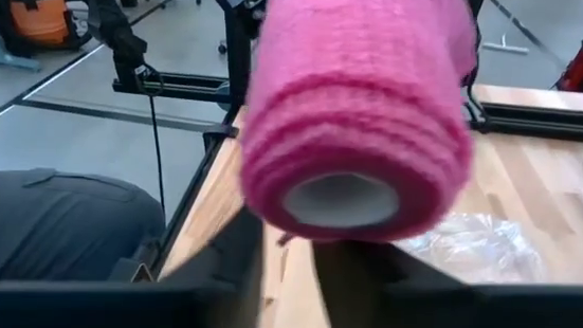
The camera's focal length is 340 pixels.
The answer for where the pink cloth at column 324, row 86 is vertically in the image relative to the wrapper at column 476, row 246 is up.
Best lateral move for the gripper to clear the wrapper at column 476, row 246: left.
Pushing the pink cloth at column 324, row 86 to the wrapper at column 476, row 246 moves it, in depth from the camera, farther
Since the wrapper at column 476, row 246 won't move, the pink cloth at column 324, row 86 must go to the right in the image to meet it.
